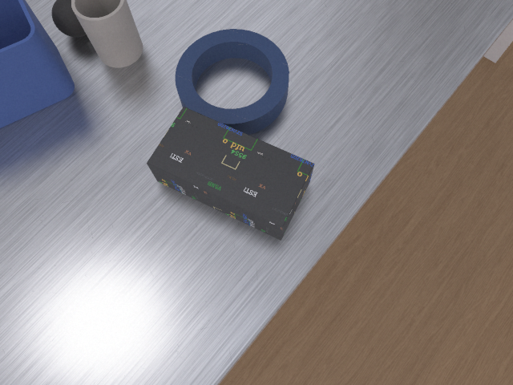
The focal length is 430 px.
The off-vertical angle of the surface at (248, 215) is 1 degree.
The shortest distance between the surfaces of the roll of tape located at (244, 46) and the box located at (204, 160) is 0.5 centimetres.
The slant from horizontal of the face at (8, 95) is 90 degrees.
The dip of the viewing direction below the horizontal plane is 69 degrees.
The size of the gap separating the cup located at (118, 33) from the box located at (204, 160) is 10.0 centimetres.
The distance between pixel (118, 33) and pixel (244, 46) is 11.8 centimetres.
